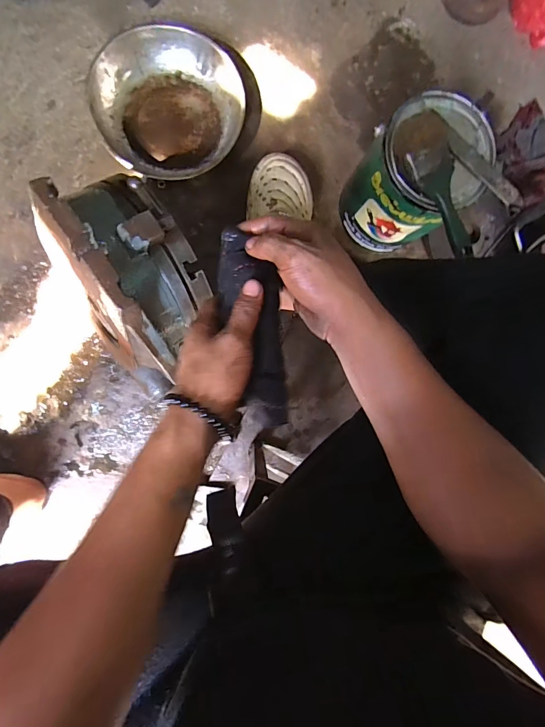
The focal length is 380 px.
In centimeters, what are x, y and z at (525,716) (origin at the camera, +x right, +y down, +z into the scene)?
(15.2, 21.1, 23.1)

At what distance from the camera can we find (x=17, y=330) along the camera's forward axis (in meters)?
0.666

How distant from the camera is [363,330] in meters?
0.296

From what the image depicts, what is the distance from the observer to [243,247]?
32.9cm

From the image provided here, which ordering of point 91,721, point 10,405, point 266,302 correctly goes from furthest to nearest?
point 10,405, point 266,302, point 91,721

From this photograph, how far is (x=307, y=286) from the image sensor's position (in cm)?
29.4

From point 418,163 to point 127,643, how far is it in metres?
0.599

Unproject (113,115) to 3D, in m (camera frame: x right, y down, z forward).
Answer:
(-0.282, -0.440, 0.683)

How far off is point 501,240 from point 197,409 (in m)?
0.779

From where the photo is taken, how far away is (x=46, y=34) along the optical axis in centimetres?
69.8

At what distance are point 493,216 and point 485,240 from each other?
5.1cm

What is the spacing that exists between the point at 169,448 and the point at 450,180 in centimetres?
52.1

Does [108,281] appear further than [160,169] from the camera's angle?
No

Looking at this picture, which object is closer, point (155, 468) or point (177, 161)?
point (155, 468)

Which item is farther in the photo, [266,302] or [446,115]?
[446,115]

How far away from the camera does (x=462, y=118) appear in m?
0.555

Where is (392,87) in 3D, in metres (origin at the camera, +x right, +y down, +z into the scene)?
(0.247, -0.567, 0.791)

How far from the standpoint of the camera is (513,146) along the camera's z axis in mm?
838

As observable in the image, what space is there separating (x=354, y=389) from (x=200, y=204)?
572 millimetres

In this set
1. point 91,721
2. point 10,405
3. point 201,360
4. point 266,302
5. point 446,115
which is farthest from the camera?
point 10,405

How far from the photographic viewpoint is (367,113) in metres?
0.780

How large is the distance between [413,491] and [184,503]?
0.176 metres

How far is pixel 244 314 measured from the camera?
0.998 ft
